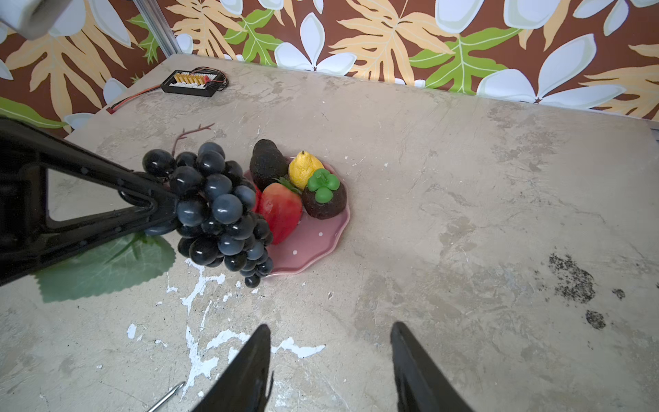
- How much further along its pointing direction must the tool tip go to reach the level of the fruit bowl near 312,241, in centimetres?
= 20.9
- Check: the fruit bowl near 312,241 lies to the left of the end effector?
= Yes.
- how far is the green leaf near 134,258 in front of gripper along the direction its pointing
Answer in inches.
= 1.8
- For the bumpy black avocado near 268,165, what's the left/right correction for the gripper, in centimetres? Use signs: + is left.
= +8.4
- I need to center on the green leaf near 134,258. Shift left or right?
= left
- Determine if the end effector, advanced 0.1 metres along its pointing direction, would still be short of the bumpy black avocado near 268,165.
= Yes.
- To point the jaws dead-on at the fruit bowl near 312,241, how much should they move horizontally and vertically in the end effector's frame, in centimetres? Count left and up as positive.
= [+2.0, -10.3]
